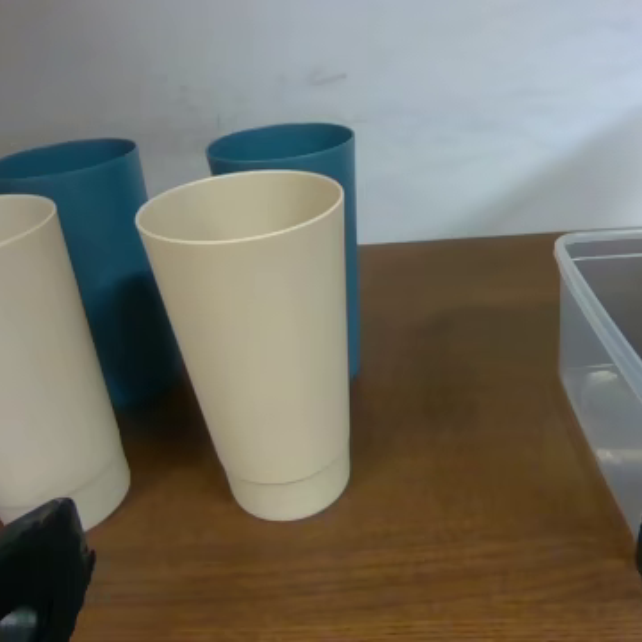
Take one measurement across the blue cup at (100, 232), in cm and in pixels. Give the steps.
Actual span ≈ 17.0 cm
Endpoints: (51, 145), (178, 368)
Apparent span = √((178 - 51)² + (368 - 145)²) = 257 px
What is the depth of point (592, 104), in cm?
55.3
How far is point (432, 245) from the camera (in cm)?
61.3
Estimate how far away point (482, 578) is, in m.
0.27
